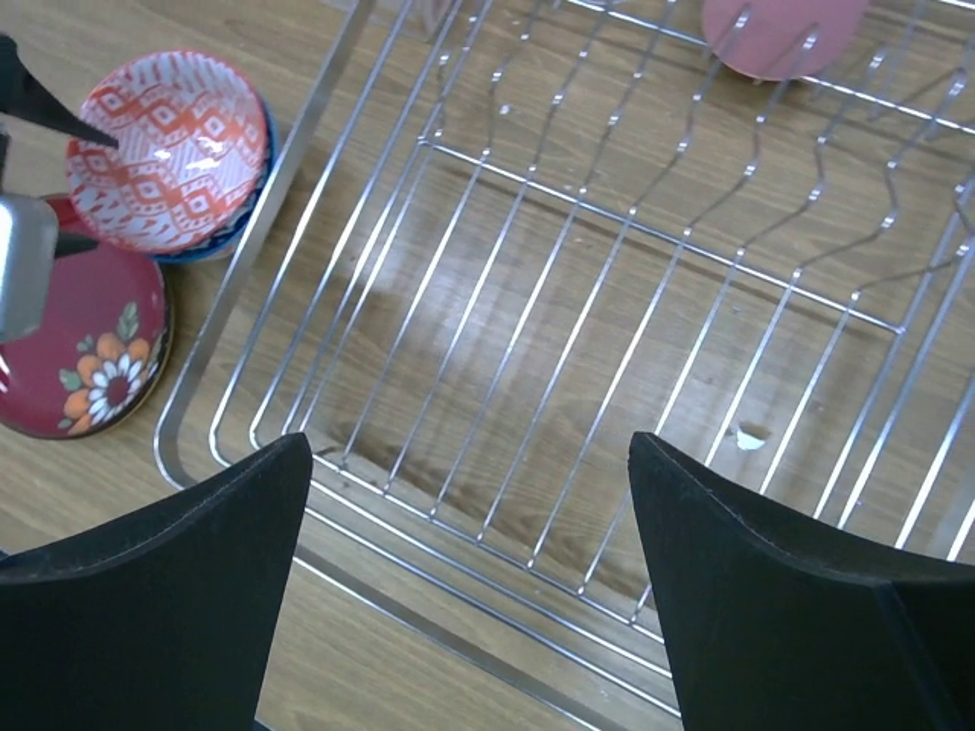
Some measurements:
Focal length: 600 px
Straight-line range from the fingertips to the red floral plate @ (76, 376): 0.361 m.
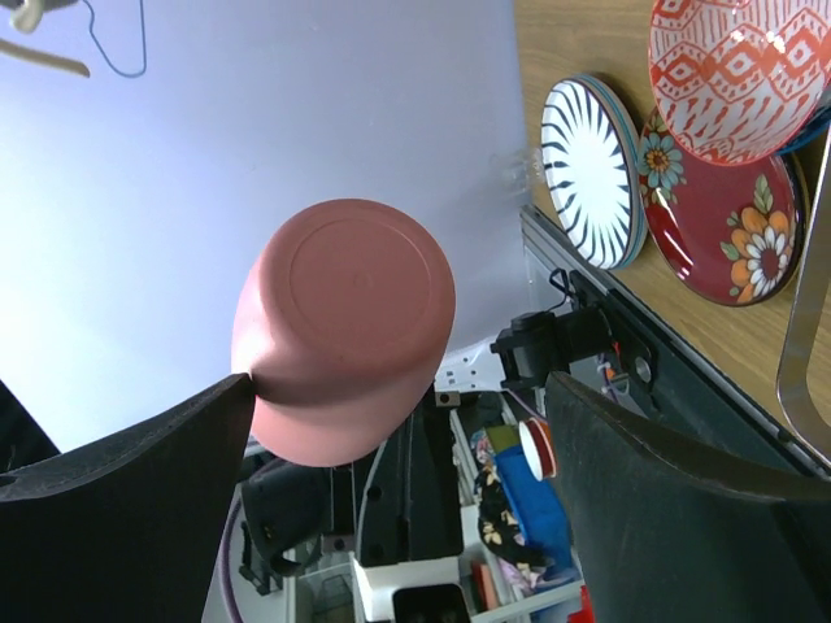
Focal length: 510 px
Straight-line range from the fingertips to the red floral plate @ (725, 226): 0.325 m.
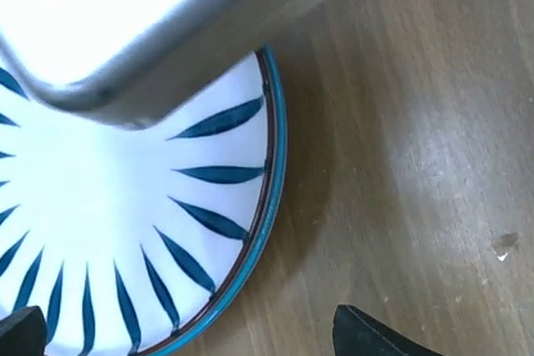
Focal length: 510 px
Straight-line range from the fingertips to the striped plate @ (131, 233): 0.110 m.
